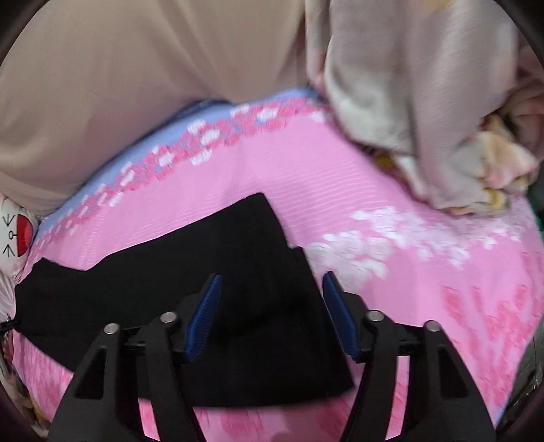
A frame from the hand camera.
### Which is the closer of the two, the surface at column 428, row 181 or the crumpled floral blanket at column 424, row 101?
The crumpled floral blanket at column 424, row 101.

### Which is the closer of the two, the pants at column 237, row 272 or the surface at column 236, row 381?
The surface at column 236, row 381.

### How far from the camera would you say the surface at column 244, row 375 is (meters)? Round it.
About 0.11 m.

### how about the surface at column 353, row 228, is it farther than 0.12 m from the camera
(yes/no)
Yes.

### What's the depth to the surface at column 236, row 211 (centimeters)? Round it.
About 20 cm.

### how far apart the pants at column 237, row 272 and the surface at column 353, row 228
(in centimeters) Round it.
About 10 cm.

